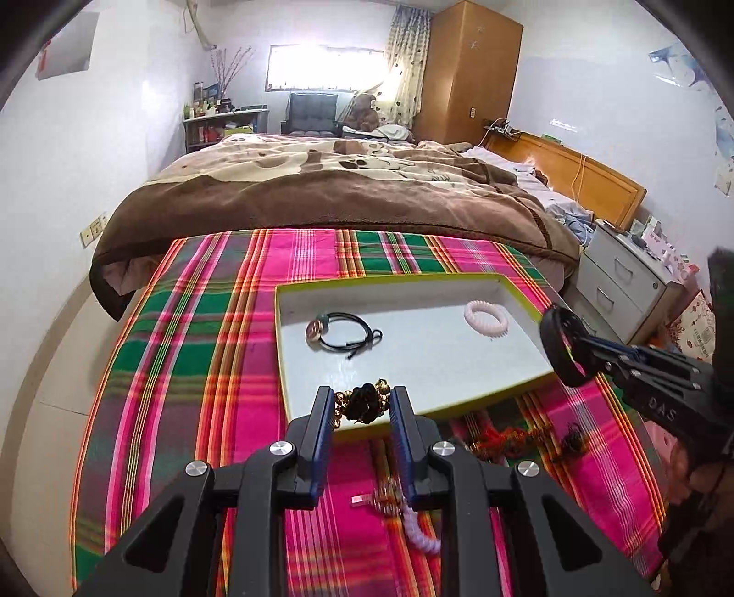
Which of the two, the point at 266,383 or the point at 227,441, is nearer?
the point at 227,441

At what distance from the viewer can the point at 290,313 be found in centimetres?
27.0

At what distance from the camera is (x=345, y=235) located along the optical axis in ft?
1.35

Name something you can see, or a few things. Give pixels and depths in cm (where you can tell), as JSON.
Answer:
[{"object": "tray", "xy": [428, 352], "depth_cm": 26.0}, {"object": "pale pink coil band", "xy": [486, 319]}, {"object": "black cord bracelet", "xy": [342, 333]}, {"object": "black-and-gold bracelet", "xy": [363, 404]}]

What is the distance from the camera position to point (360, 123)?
218.0cm

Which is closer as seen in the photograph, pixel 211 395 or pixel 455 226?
pixel 211 395

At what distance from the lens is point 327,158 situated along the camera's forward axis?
0.99m

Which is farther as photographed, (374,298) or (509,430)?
(374,298)

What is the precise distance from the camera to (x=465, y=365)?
0.25m

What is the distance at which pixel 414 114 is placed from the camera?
2.22 metres

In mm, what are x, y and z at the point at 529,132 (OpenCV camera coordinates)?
(1224, -1386, 1462)

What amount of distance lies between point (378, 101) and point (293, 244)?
8.920ft

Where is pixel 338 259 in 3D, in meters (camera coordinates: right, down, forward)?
(-0.032, -0.081, 0.363)

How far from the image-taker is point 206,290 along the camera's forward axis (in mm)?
291

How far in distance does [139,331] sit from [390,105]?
2.93 m

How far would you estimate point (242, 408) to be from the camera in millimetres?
196

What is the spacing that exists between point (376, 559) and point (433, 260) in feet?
1.20

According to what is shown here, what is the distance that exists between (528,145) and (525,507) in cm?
221.7
